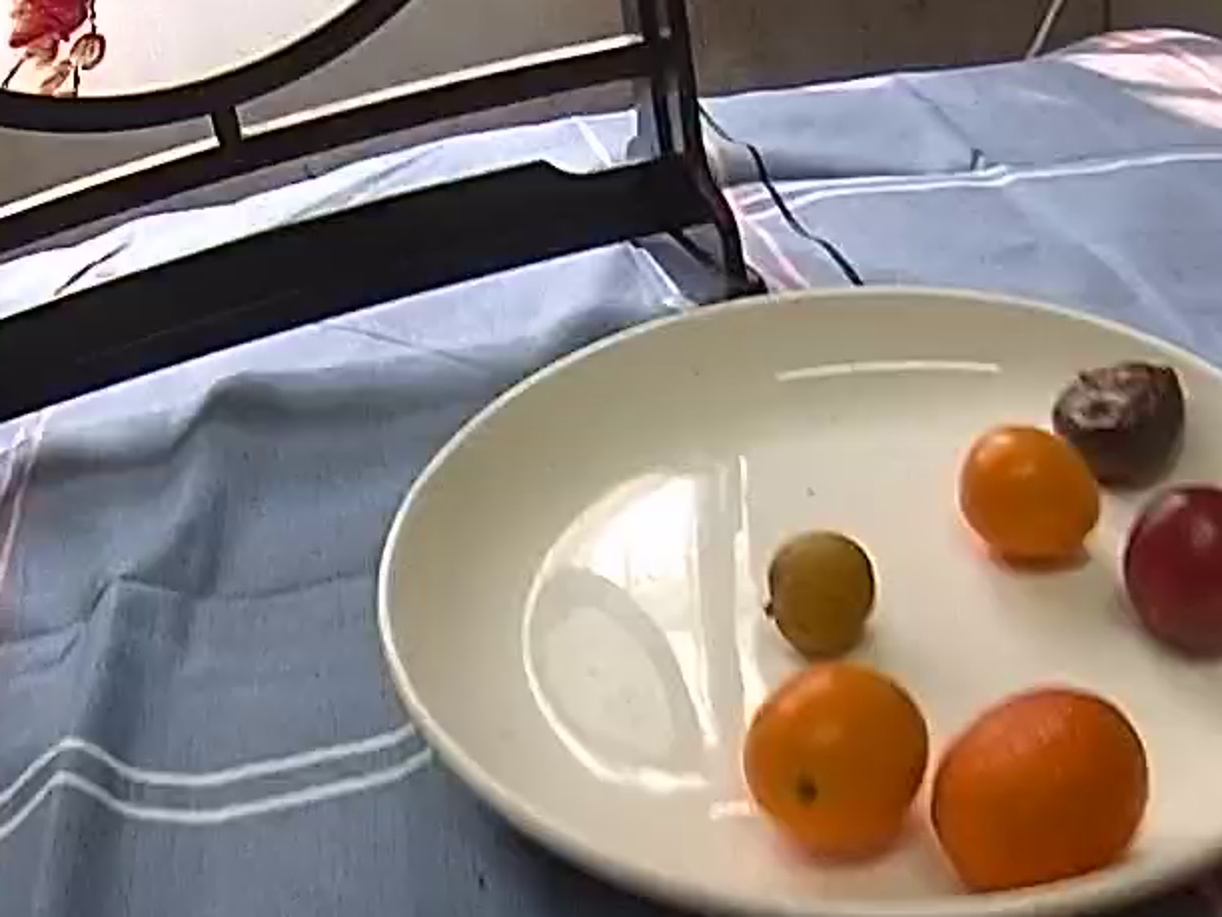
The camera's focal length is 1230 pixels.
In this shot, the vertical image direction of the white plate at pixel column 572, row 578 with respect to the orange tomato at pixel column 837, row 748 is up.
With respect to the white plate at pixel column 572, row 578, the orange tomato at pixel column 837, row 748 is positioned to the right in the frame.
